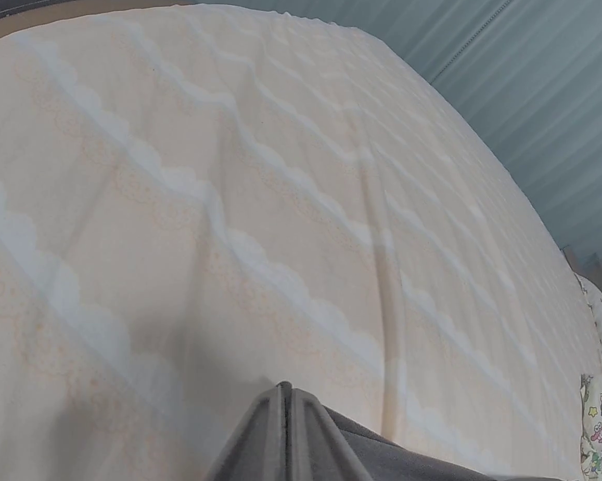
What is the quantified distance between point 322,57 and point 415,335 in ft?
1.32

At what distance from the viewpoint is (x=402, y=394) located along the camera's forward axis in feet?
0.43

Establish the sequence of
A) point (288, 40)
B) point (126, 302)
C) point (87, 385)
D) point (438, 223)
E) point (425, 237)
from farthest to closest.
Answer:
point (288, 40)
point (438, 223)
point (425, 237)
point (126, 302)
point (87, 385)

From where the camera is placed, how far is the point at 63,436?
0.183 ft

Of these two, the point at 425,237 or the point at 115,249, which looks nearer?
the point at 115,249

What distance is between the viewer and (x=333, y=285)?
0.500ft

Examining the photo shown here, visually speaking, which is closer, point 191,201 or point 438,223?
point 191,201

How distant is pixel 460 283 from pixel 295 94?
246 millimetres

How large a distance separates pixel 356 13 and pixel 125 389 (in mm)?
1618

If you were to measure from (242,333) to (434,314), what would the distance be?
0.489ft

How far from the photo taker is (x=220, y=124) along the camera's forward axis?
0.17m

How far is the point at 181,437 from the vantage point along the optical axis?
76mm

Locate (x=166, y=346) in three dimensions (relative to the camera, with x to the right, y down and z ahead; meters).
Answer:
(-0.051, 0.040, 0.090)

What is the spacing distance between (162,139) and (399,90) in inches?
21.54

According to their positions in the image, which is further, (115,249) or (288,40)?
(288,40)

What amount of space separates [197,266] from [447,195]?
32.0 centimetres

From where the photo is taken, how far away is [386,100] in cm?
42.4

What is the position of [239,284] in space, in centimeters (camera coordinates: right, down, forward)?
(-2.9, 2.1, 12.2)

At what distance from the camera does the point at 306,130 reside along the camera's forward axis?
0.753ft

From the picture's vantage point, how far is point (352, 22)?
115.0 centimetres

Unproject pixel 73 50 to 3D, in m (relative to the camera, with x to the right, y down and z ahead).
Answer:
(-0.157, -0.139, 0.129)

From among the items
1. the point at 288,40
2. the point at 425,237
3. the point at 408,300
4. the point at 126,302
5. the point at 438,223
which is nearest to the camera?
the point at 126,302

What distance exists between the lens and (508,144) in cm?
115.7
